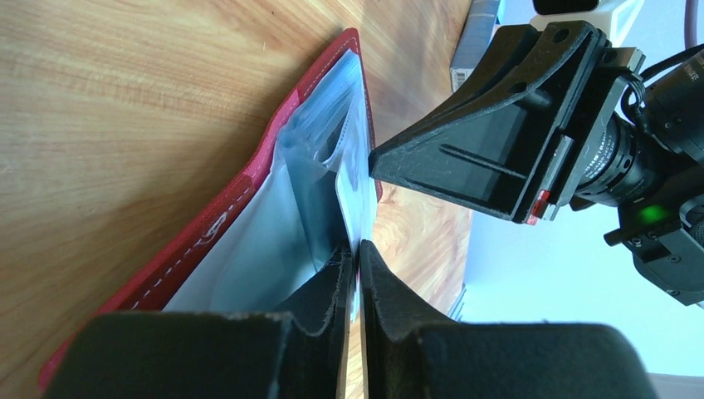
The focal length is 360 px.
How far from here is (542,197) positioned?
0.185 metres

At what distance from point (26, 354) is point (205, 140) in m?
0.062

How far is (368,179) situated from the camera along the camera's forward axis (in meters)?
0.164

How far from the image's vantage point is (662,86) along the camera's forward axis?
0.206 metres

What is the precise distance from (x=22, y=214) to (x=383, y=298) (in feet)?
0.245

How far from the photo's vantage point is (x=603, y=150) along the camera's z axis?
0.648 ft

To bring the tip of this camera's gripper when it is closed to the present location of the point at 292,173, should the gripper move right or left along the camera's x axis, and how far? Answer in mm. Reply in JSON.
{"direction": "left", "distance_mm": 20}

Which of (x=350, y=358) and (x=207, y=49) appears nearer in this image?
(x=207, y=49)

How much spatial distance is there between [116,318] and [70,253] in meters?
0.057

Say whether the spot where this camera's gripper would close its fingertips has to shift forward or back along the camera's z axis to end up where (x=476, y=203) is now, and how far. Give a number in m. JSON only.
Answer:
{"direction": "forward", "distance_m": 0.035}

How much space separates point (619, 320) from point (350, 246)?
76.2 centimetres

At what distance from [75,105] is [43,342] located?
0.049 m

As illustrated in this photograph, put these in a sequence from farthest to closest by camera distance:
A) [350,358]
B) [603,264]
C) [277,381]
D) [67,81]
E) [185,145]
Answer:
[603,264] → [350,358] → [185,145] → [67,81] → [277,381]

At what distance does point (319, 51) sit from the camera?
14.8cm

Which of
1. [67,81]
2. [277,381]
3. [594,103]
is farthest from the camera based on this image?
[594,103]

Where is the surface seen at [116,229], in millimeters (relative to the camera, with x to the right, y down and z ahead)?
(-57, 6, 83)

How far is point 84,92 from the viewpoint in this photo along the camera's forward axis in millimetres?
73

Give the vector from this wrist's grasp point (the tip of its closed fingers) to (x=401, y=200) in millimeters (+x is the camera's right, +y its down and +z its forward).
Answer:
(34, -19, 129)

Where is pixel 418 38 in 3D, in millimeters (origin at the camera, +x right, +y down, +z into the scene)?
(44, -120, 260)

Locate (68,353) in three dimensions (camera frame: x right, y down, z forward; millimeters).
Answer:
(-26, 13, 31)

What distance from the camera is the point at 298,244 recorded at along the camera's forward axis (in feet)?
0.399

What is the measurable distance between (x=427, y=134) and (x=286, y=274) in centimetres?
9.1

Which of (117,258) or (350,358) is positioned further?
(350,358)

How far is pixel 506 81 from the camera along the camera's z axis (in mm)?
172

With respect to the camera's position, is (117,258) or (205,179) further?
(205,179)

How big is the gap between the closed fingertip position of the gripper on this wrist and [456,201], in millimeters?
62

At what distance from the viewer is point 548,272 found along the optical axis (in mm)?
718
